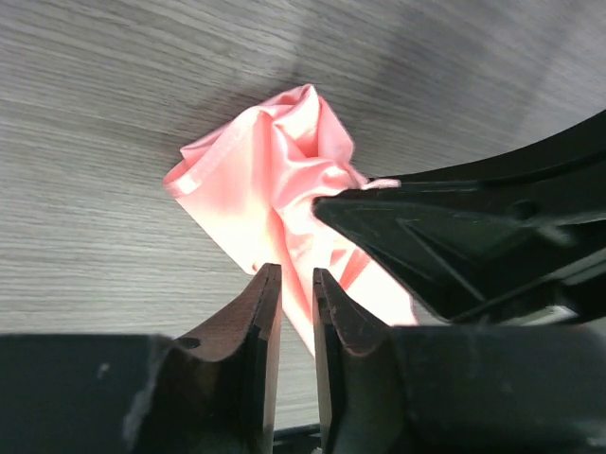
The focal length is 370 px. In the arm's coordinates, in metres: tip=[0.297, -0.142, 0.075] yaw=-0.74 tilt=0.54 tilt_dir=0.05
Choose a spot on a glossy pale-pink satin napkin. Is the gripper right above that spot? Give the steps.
Glossy pale-pink satin napkin: at (249, 180)
Going straight down, the gripper lands at: (261, 225)
Gap right in the picture ~ -0.005 m
Gap up in the picture ~ 0.024 m
Picture right, in the arm's axes = (cos(yaw), sin(yaw)) = (cos(-0.74), sin(-0.74)) = (0.738, -0.674)
Picture up, in the arm's axes = (-sin(yaw), cos(yaw)) = (0.674, 0.738)
Move = gap right * picture right + gap up * picture up = -0.005 * (0.738, -0.674) + 0.024 * (0.674, 0.738) = (0.012, 0.021) m
New position = tip + move = (0.297, -0.142) + (0.012, 0.021) = (0.309, -0.121) m
Distance to move = sqrt(0.012**2 + 0.021**2) = 0.024 m
Lined up (within 0.02 m)? 0.024 >= 0.02, so no
